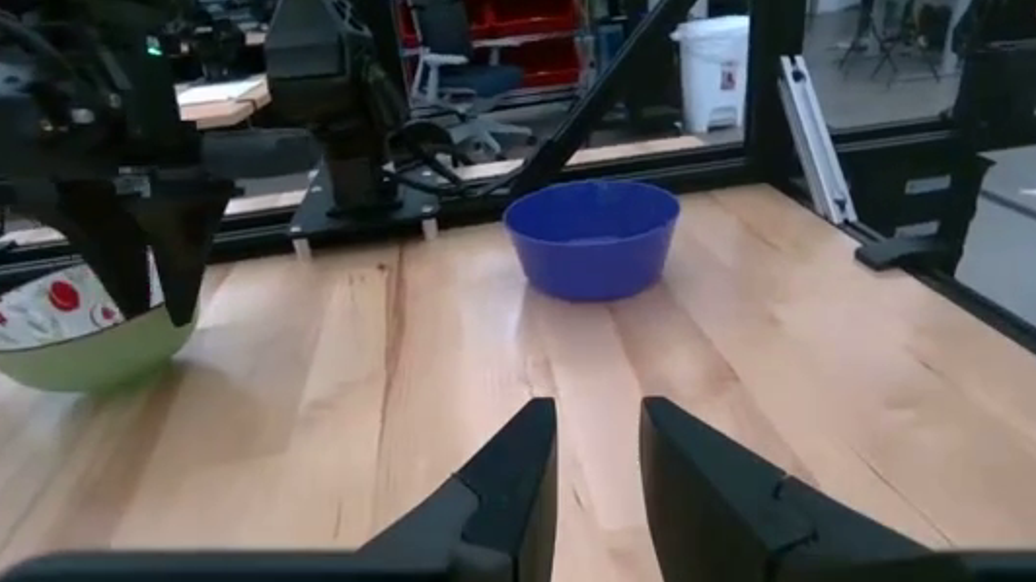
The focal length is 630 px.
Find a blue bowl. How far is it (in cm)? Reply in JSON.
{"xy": [589, 226], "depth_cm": 47.9}
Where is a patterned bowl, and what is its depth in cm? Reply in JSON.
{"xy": [92, 341], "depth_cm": 32.3}
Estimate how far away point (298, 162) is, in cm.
30.7
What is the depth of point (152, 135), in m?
0.29
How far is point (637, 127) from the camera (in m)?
3.78
